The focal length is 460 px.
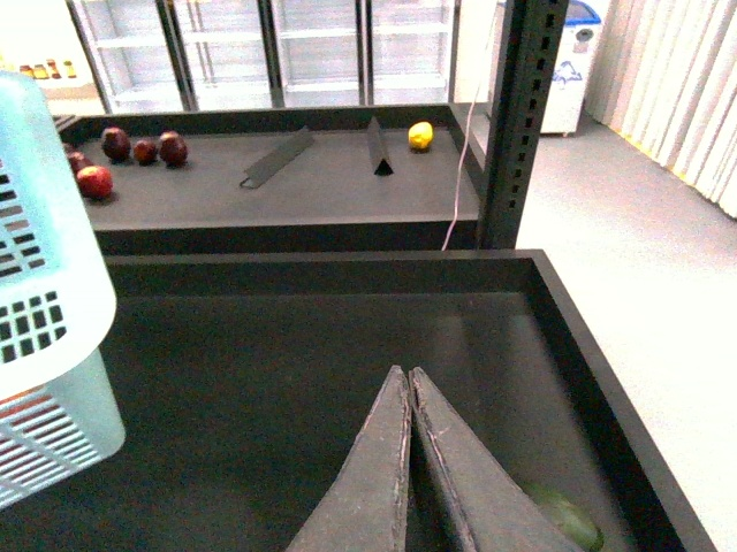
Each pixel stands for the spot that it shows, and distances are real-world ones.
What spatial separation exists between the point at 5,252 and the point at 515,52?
0.62 metres

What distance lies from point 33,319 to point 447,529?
1.544 ft

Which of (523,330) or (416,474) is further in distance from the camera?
(523,330)

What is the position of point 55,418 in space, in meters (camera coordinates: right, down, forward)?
(-0.187, 0.081, 0.270)

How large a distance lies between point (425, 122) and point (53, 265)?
1195mm

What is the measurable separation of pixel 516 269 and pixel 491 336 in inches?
5.14

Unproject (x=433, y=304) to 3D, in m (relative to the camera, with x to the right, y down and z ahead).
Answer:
(0.106, 0.037, 0.752)

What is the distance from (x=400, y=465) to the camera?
70 mm

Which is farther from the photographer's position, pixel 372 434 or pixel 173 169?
pixel 173 169

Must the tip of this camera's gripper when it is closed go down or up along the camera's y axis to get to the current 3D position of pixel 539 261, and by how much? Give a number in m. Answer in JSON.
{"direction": "up", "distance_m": 0.054}

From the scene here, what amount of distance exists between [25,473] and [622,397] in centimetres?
54.6

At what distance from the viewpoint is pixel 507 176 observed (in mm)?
684

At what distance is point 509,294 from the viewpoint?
76.7 cm

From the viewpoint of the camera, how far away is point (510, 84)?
62.5cm

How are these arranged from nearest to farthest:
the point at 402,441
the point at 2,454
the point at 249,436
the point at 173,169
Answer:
the point at 402,441, the point at 2,454, the point at 249,436, the point at 173,169

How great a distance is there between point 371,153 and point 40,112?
1.00 metres

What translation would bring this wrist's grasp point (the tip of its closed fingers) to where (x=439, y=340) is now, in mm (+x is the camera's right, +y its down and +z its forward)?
(97, 66, 584)

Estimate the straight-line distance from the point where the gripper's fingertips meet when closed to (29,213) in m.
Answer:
0.43

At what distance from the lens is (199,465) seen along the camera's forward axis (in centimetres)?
52.0

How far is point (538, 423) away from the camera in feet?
1.84

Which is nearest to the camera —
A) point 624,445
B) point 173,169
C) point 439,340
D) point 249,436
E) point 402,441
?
point 402,441

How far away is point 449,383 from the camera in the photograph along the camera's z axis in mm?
618

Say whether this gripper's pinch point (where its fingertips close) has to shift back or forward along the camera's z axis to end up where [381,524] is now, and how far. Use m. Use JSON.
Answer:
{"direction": "back", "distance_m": 0.041}

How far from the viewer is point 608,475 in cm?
49.4

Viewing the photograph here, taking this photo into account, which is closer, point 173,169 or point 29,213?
point 29,213

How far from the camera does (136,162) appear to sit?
1292 millimetres

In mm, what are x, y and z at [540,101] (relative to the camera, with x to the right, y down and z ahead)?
(232, -243, 616)
